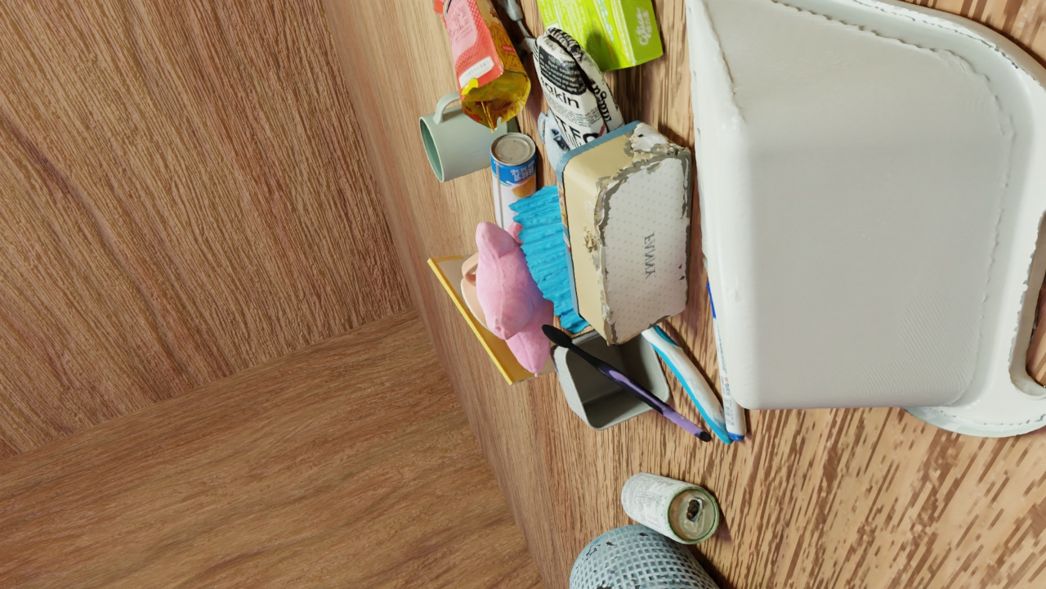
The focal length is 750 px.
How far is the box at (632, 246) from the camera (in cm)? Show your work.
Opposite edges: (623, 125), (623, 342)
True span parallel to the image plane ~ 17.1 cm
Apparent span = 342 - 125 = 217 px
Depth = focal length * true span / apparent span = 750 * 17.1 / 217 = 59.1 cm
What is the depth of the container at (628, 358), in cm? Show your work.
Opposite edges: (564, 396), (658, 358)
True span parallel to the image plane ~ 10.8 cm
Apparent span = sqrt((658 - 564)**2 + (396 - 358)**2) = 101 px
Depth = focal length * true span / apparent span = 750 * 10.8 / 101 = 80.2 cm
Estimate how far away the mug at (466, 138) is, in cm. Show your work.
Opposite edges: (425, 153), (516, 122)
True span parallel to the image plane ~ 11.7 cm
Apparent span = sqrt((516 - 425)**2 + (153 - 122)**2) = 96 px
Depth = focal length * true span / apparent span = 750 * 11.7 / 96 = 91.4 cm
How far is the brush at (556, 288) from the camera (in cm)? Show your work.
Opposite edges: (533, 193), (727, 443)
True span parallel to the image plane ~ 29.7 cm
Apparent span = sqrt((727 - 533)**2 + (443 - 193)**2) = 316 px
Depth = focal length * true span / apparent span = 750 * 29.7 / 316 = 70.5 cm
